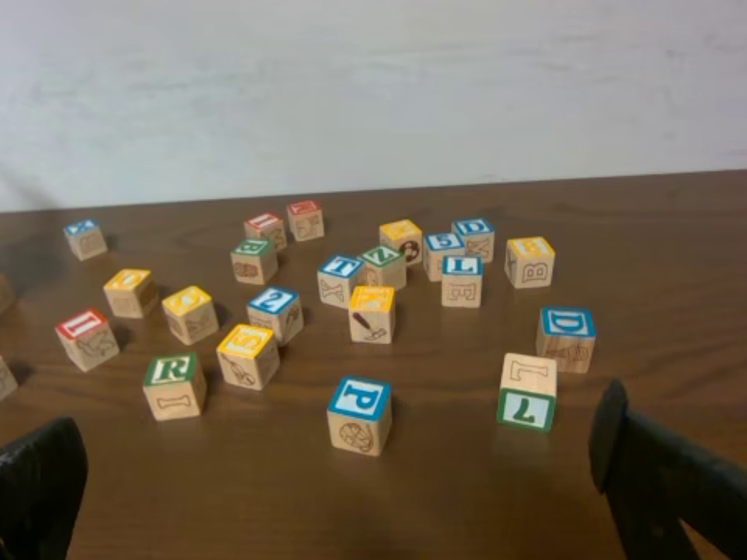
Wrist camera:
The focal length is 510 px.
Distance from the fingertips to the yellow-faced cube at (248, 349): 244 mm.
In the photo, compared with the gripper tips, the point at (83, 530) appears lower.
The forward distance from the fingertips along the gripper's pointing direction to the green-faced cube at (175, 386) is 186 mm.
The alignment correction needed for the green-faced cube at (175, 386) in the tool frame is 101 mm to the left and 121 mm down.
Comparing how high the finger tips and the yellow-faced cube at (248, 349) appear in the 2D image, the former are lower.
